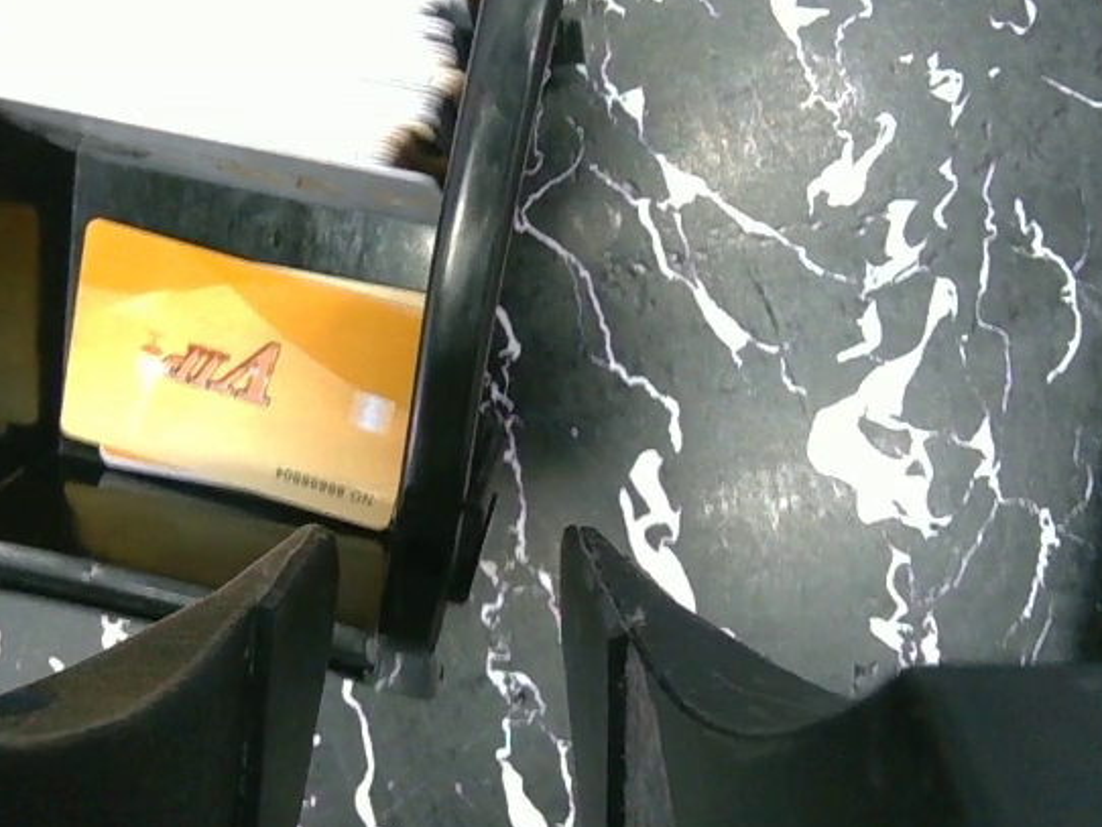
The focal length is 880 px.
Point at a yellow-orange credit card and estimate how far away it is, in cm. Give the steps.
Position in the image: (238, 370)
Endpoints: (213, 485), (264, 265)
Span in pixels = sqrt((264 - 213)^2 + (485 - 265)^2) = 226 px
Real span: about 5.5 cm
Distance = focal length * real span / span in pixels = 880 * 5.5 / 226 = 21.4 cm
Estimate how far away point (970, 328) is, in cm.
19.3
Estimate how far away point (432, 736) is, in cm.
23.6
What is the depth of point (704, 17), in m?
0.18
